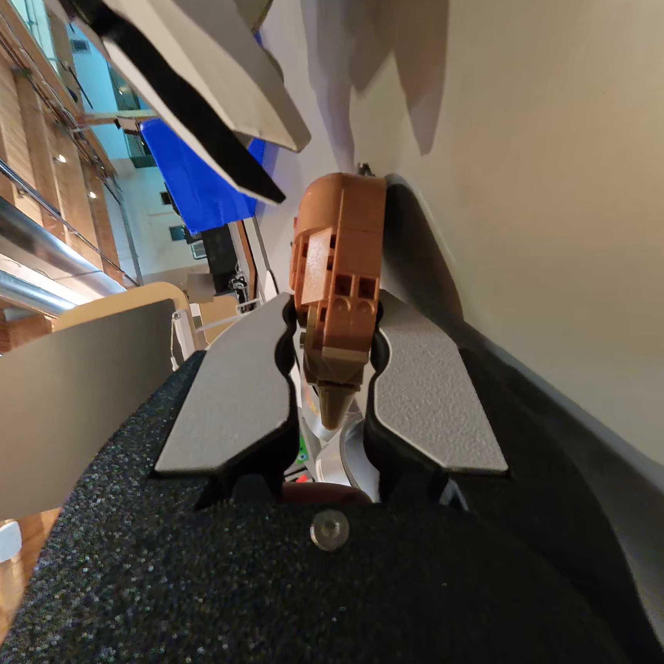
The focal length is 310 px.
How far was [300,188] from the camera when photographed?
240mm

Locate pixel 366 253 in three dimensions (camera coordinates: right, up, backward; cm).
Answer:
(1.2, 2.7, -10.3)

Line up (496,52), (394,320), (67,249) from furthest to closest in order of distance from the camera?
1. (67,249)
2. (394,320)
3. (496,52)

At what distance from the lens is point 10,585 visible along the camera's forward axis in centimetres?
264.5

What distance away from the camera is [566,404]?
81 millimetres

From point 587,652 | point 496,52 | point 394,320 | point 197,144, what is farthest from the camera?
point 197,144

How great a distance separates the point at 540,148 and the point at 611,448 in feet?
0.233

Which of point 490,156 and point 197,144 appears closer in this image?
point 490,156

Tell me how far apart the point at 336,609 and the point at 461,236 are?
0.096m

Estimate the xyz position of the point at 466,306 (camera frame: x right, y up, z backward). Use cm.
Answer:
(4.6, 0.9, -10.5)

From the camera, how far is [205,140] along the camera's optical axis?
133 millimetres

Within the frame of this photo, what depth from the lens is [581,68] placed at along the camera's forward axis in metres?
0.057

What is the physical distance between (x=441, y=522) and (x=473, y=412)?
30mm

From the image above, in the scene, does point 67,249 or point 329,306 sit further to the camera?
point 67,249

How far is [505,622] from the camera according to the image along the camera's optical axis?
0.042 metres

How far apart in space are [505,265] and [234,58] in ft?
0.299

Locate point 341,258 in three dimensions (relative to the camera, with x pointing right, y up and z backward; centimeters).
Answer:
(0.3, 2.4, -10.2)

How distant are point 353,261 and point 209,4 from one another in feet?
0.244

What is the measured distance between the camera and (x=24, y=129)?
183.91 inches

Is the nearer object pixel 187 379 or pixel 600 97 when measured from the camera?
pixel 600 97

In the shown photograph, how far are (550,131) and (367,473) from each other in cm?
23.4

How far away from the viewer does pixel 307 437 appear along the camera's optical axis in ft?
1.907

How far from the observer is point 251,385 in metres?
0.082
